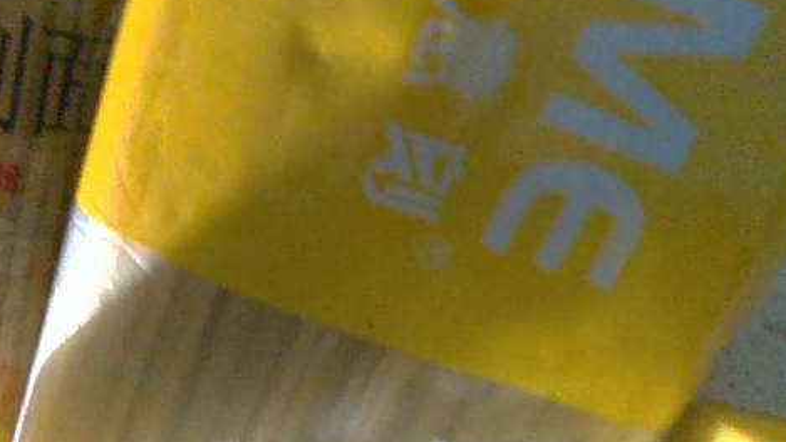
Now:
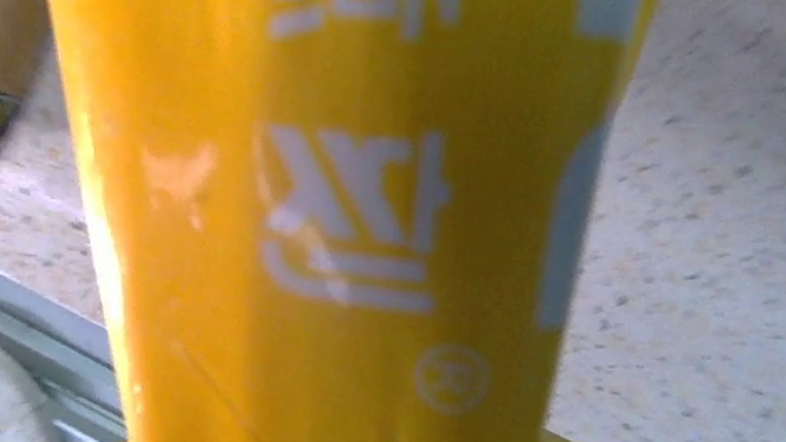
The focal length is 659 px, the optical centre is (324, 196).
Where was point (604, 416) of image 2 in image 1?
out of view
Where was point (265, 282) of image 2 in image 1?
moved
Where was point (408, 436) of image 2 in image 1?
moved
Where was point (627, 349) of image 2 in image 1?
out of view
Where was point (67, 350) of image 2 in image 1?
out of view
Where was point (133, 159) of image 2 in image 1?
moved
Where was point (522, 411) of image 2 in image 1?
moved
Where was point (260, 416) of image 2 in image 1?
moved
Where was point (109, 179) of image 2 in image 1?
moved
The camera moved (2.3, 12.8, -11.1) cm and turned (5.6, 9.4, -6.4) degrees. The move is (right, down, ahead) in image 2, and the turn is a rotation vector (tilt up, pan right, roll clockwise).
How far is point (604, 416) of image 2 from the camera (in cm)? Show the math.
Same point in image 1: out of view, so can't triangulate
Estimated depth ≈ 22.8 cm
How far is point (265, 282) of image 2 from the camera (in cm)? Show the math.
Same point in image 1: it moved, so can't triangulate
Estimated depth ≈ 5.2 cm
